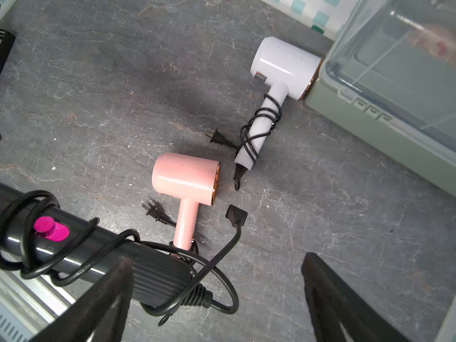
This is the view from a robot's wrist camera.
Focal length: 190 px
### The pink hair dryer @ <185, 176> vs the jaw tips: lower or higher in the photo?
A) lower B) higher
B)

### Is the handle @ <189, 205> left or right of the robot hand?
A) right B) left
B)

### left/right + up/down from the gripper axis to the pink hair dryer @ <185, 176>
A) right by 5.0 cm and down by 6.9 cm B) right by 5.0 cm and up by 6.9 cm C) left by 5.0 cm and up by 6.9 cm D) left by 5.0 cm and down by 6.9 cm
D)

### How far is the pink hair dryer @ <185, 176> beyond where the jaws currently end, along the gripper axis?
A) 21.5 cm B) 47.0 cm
A)

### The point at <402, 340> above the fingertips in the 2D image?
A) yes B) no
B)

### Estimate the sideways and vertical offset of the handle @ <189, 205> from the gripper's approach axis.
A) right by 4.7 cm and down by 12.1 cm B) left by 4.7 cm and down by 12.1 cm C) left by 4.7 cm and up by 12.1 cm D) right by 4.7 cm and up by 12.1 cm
B)

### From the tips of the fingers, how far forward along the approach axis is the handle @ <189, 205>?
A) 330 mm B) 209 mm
B)

